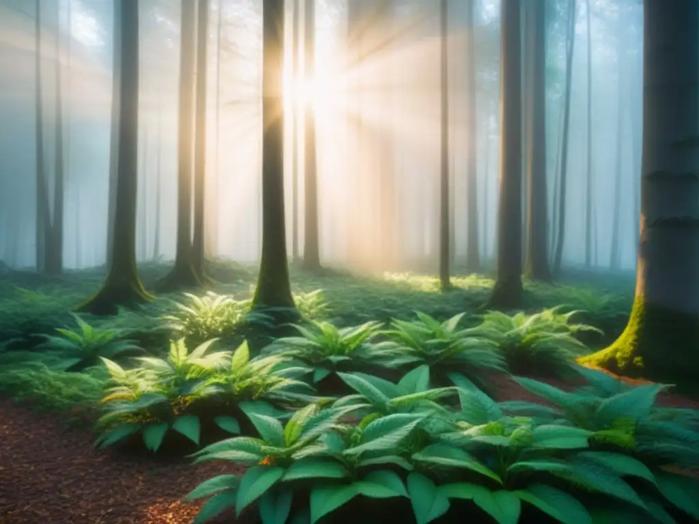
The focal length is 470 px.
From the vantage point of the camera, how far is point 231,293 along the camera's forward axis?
46.7 feet

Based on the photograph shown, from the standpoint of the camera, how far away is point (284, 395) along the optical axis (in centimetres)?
468

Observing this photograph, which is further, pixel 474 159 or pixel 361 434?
pixel 474 159

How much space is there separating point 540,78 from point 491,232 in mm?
52311

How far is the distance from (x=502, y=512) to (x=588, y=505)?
2.15 feet

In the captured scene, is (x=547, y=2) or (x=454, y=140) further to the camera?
(x=454, y=140)

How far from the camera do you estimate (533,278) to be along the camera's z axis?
54.5 ft

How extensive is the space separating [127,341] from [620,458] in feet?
22.6

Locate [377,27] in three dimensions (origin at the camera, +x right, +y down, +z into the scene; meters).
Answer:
(1.23, -10.46, 21.16)

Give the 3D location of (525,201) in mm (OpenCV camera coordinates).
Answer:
(7008, -2399, 18828)

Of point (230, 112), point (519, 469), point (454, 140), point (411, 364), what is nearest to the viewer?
point (519, 469)

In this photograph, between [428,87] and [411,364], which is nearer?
[411,364]

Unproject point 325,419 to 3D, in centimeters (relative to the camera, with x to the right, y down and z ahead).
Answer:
(-17, 115, 346)

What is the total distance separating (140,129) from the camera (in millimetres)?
34406

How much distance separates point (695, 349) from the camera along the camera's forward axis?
5906mm

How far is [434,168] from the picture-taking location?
112 ft

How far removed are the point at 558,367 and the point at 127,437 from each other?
5529mm

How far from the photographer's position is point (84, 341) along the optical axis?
23.3 feet

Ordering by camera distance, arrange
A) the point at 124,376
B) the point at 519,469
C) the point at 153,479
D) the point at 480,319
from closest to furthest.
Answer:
1. the point at 519,469
2. the point at 153,479
3. the point at 124,376
4. the point at 480,319

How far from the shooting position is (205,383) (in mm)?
4461

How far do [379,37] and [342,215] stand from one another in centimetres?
2957

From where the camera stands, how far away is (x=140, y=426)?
4.34 meters

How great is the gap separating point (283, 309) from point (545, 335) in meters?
4.59
